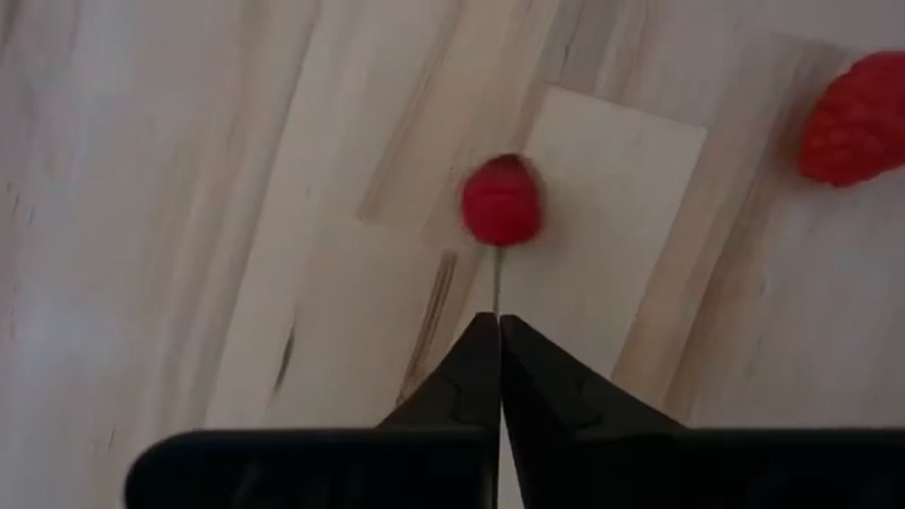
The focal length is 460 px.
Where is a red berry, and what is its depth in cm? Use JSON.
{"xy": [853, 146], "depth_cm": 9.4}
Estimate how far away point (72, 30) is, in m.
0.155
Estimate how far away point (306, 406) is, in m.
0.143
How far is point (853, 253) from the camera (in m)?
0.109
